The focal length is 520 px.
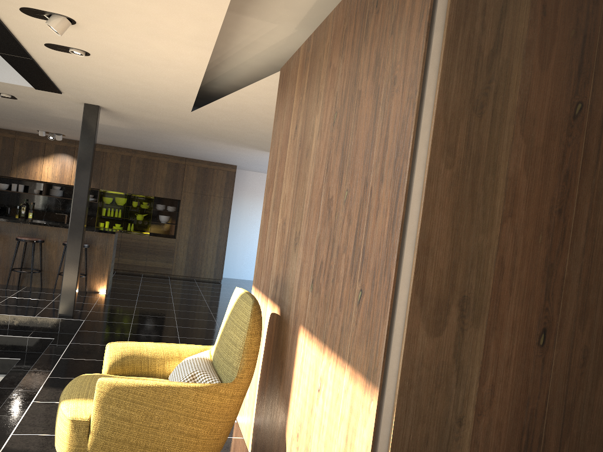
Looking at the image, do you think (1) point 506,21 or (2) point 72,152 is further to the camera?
(2) point 72,152

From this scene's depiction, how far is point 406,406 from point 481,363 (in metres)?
0.31

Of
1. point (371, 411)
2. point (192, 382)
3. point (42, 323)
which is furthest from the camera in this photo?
point (42, 323)

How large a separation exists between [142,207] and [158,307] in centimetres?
446

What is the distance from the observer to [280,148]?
3631 mm

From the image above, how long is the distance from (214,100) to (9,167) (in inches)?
244

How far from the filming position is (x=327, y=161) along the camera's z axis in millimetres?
2553

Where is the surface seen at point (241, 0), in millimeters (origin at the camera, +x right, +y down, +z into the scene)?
(-417, -1605, 3606)

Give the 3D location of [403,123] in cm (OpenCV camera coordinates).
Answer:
(35, -38, 179)

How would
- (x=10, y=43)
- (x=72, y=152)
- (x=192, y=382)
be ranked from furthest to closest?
(x=72, y=152), (x=10, y=43), (x=192, y=382)

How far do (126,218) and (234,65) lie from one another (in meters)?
7.49

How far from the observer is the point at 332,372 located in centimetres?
214

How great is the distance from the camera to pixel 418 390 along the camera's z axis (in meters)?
1.75

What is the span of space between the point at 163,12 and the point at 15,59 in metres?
2.36

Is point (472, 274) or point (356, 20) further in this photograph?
point (356, 20)

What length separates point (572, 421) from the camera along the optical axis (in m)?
1.92

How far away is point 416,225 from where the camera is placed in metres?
1.74

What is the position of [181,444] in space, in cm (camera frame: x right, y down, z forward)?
(-60, 105, 259)

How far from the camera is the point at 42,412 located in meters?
3.64

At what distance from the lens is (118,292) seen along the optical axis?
29.1 ft

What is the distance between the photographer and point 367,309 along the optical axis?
1.88 metres

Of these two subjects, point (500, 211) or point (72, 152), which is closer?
point (500, 211)

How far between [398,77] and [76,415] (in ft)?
6.99
